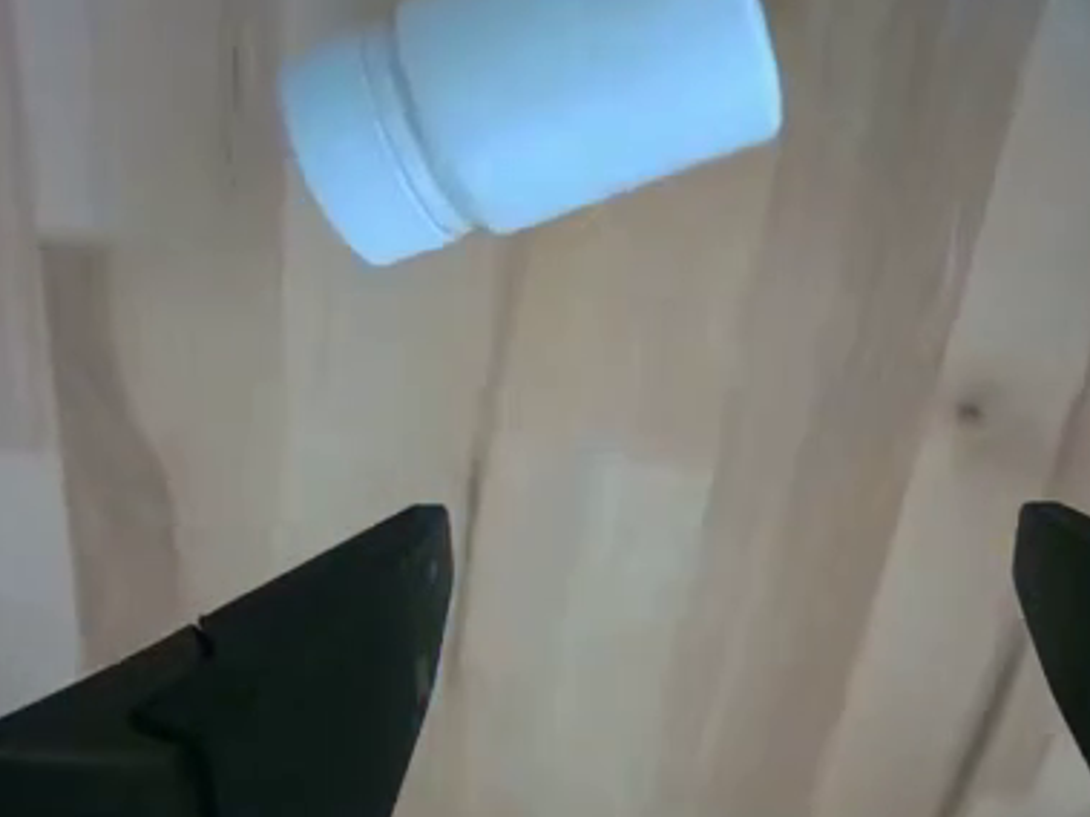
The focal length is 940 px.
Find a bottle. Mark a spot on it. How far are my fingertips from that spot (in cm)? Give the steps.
Where the fingertips would meet: pixel (757, 552), depth ≈ 10.9 cm
Bottle: pixel (562, 79), depth ≈ 13.1 cm
Ahead = object depth - fingertip depth = 13.1 - 10.9 = 2.2 cm
Right of the fingertips ≈ -2.5 cm
Down from the fingertips ≈ -6.3 cm
Distance = √(ahead² + right² + down²) = √(2.2² + (-2.5)² + (-6.3)²) = 7.1 cm
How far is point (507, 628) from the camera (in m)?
0.22
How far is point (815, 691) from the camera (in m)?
0.23
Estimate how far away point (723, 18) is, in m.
0.13
